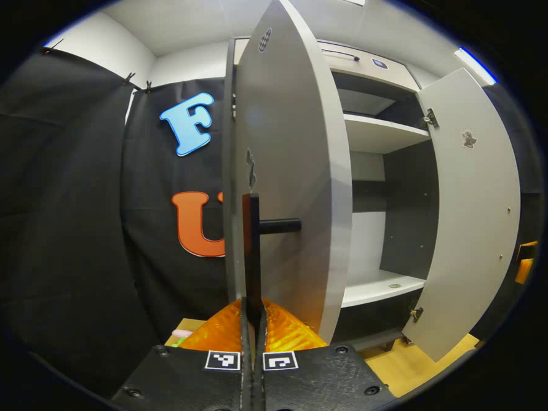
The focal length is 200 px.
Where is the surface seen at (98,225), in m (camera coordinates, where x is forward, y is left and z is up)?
(0.535, 0.679, -0.079)

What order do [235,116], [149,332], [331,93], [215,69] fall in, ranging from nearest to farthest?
1. [331,93]
2. [235,116]
3. [149,332]
4. [215,69]

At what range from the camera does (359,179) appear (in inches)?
24.11

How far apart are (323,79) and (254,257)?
0.463 ft

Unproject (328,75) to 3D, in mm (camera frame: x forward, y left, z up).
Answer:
(102, -40, 100)

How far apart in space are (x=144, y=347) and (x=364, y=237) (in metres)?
1.158

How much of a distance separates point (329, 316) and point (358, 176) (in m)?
0.596

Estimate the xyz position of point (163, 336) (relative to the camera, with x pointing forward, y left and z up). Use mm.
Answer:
(694, 569, -790)

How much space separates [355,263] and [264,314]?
604mm

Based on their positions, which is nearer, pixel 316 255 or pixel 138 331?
pixel 316 255

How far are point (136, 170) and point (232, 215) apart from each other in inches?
27.67

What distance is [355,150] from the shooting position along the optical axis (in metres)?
0.592

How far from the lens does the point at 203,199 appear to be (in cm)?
77.2

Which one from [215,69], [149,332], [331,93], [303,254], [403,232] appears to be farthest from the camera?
[215,69]

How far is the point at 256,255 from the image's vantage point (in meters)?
0.121

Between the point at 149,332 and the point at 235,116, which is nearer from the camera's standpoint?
the point at 235,116

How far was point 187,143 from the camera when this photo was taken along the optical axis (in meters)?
0.764

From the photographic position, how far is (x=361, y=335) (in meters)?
0.459

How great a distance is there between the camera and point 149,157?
72.2cm

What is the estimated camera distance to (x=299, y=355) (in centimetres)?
5.9

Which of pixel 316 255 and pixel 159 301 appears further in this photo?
pixel 159 301

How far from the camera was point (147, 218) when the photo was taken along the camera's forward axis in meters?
0.712

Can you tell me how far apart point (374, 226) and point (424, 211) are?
222 mm
